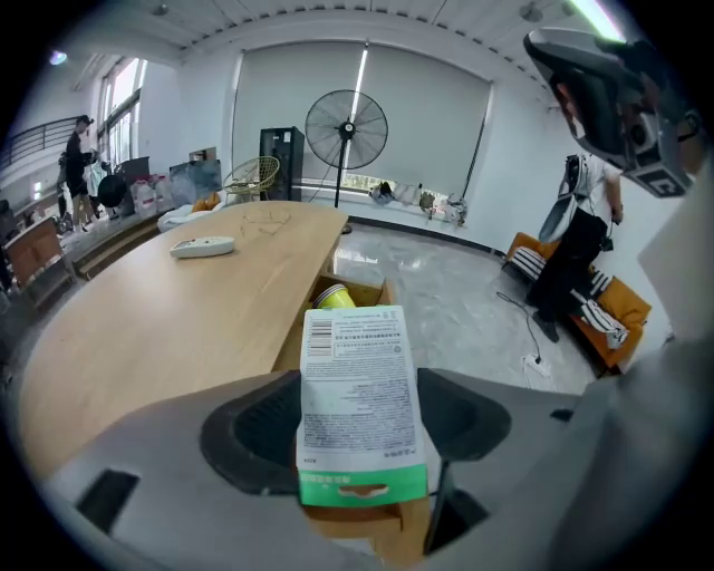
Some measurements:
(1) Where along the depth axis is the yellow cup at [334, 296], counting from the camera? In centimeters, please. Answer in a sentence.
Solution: The estimated depth of the yellow cup at [334, 296] from the camera is 26 centimeters.
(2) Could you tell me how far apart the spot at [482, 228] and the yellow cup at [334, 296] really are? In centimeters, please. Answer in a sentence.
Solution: The spot at [482, 228] and the yellow cup at [334, 296] sit about 276 centimeters from each other.
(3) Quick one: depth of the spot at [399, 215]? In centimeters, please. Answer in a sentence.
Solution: The spot at [399, 215] lies at roughly 212 centimeters from the camera.
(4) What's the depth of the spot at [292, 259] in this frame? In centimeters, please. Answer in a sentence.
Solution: The spot at [292, 259] appears at a camera distance of 26 centimeters.
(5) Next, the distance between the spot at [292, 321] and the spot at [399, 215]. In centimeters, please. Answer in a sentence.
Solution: The distance separating the spot at [292, 321] and the spot at [399, 215] is roughly 228 centimeters.
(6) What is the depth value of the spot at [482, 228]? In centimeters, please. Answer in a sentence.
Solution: The camera sees the spot at [482, 228] at a depth of 209 centimeters.
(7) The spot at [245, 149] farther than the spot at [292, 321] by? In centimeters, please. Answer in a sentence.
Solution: The camera's distance to the spot at [245, 149] is greater than its distance to the spot at [292, 321] by 157 centimeters.
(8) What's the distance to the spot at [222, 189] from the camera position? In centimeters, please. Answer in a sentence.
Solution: Measured from the camera, the spot at [222, 189] is 181 centimeters away.
